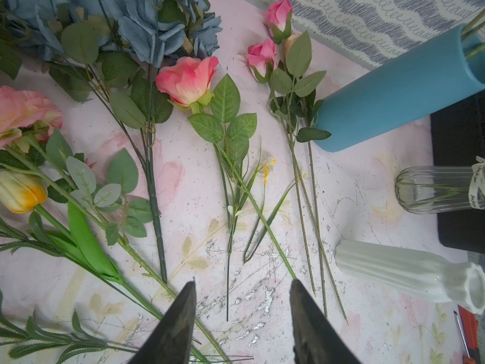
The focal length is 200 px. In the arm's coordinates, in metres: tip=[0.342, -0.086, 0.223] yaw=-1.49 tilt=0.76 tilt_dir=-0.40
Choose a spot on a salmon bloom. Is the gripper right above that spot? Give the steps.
Salmon bloom: pixel (4, 116)
Spot straight below the gripper: (183, 244)
Gap right in the image ≈ -0.169 m
Gap up in the image ≈ 0.116 m
Image right, in the arm's axes = (cos(yaw), sin(yaw)) = (cos(-1.49), sin(-1.49)) = (0.081, -0.997)
Image up, in the arm's axes = (-sin(yaw), cos(yaw)) = (0.997, 0.081)
Move = gap right × image right + gap up × image up = -0.169 × (0.081, -0.997) + 0.116 × (0.997, 0.081) = (0.102, 0.178) m
Target = tip + move = (0.342, -0.086) + (0.102, 0.178) = (0.444, 0.092) m
Length of the move = √(0.102² + 0.178²) = 0.205 m
Lined up (within 0.02 m)? 0.205 ≥ 0.02, so no
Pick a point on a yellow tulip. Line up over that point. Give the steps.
Yellow tulip: pixel (17, 190)
Spot straight below the gripper: (183, 244)
Gap right in the image ≈ -0.164 m
Gap up in the image ≈ 0.057 m
Image right, in the arm's axes = (cos(yaw), sin(yaw)) = (cos(-1.49), sin(-1.49)) = (0.081, -0.997)
Image up, in the arm's axes = (-sin(yaw), cos(yaw)) = (0.997, 0.081)
Move = gap right × image right + gap up × image up = -0.164 × (0.081, -0.997) + 0.057 × (0.997, 0.081) = (0.044, 0.168) m
Target = tip + move = (0.342, -0.086) + (0.044, 0.168) = (0.386, 0.082) m
Length of the move = √(0.044² + 0.168²) = 0.174 m
Lined up already (within 0.02 m)? 0.174 ≥ 0.02, so no
